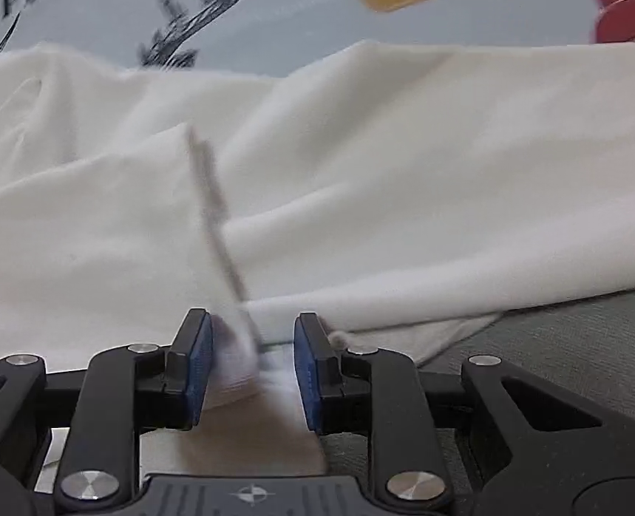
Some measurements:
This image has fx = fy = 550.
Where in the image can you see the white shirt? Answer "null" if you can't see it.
(406, 158)
